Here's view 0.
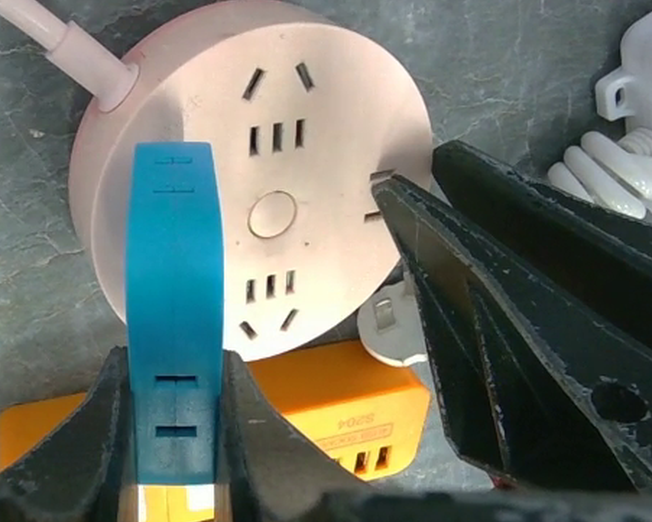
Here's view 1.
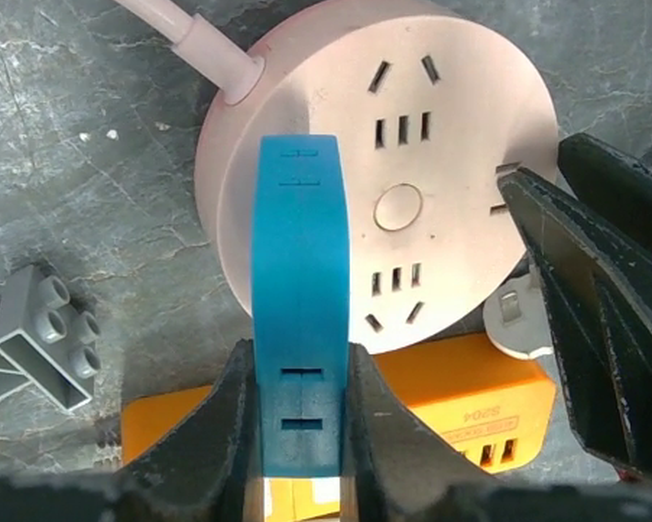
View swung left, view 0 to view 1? Yes
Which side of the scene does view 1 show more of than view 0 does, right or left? Left
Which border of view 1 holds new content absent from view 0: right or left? Left
